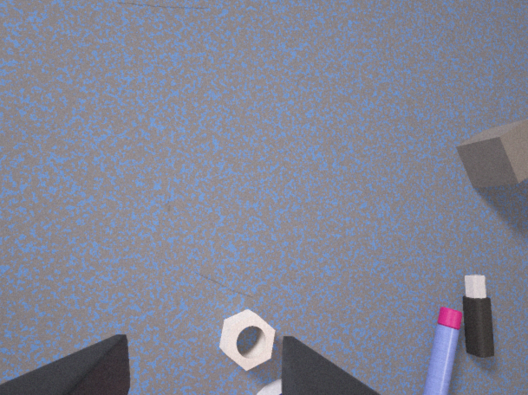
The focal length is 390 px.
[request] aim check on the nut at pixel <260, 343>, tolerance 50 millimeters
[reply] No
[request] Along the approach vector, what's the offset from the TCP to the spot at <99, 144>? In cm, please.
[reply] 12.3 centimeters
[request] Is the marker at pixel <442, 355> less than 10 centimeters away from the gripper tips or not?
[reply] No
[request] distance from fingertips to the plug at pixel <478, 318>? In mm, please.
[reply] 246 millimeters
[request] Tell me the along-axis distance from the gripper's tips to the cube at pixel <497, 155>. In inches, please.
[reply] 7.3 inches
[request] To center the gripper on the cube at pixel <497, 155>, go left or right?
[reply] Right
